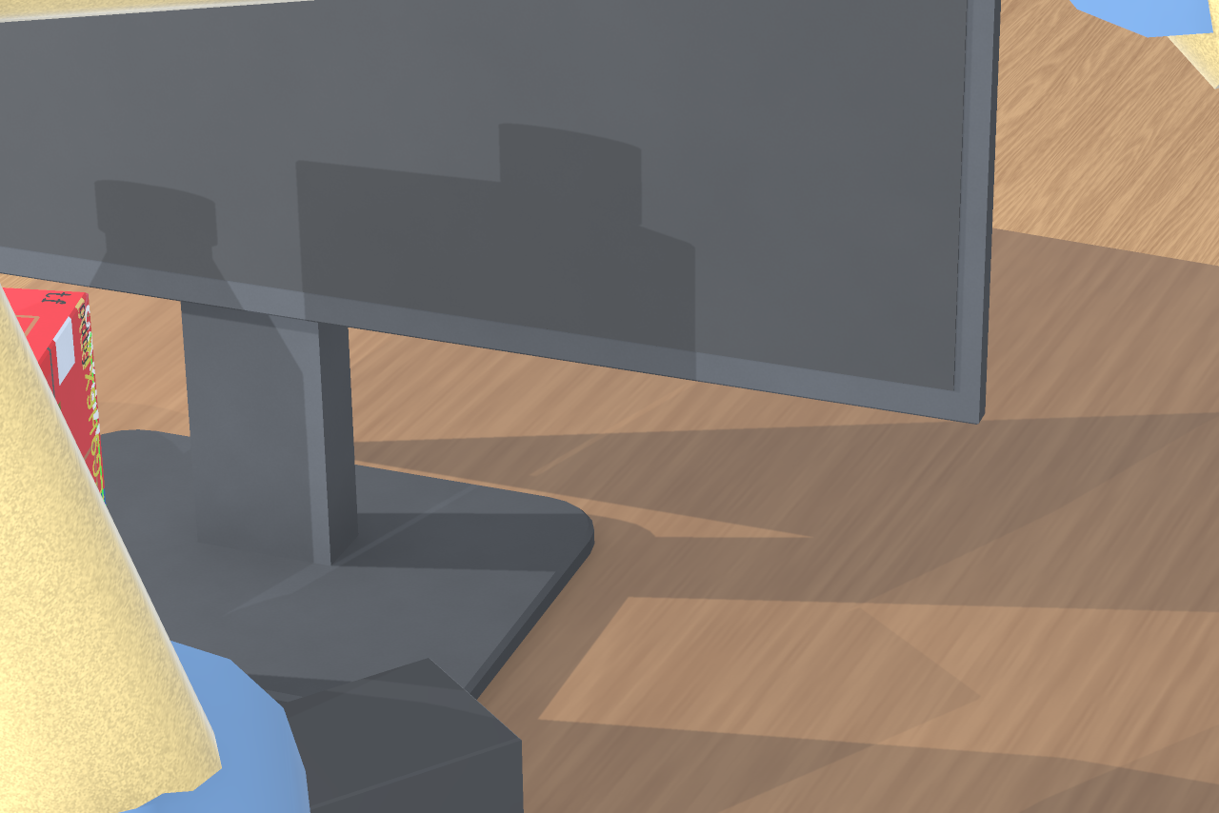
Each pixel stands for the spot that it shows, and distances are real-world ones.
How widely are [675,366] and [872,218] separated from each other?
0.313 feet

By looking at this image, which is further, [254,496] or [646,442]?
[646,442]

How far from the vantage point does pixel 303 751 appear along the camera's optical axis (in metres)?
1.147

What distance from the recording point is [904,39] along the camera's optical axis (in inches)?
46.06

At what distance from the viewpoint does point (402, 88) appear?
4.082ft

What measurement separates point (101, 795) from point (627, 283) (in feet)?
1.332

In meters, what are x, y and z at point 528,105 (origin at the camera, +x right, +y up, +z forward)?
(-0.027, 0.102, 1.230)

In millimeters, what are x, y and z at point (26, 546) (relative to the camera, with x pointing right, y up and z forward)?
(-137, -33, 859)

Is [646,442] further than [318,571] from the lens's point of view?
Yes

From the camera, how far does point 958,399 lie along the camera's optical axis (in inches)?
48.03

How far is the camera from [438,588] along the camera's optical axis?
4.395 feet

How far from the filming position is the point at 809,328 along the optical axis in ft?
4.029

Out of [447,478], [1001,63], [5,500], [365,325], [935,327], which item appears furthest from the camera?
[1001,63]

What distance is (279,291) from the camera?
129.9 cm

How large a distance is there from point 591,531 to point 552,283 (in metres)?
0.154

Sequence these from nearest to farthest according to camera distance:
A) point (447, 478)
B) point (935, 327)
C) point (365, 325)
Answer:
point (935, 327) < point (365, 325) < point (447, 478)

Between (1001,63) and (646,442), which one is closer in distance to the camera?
(646,442)

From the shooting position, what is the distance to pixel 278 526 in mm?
1357

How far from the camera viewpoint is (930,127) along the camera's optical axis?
1.180m

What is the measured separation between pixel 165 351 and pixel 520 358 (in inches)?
5.95

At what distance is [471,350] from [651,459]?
126 millimetres

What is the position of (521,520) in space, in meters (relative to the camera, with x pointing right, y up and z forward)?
(-0.033, -0.043, 1.386)
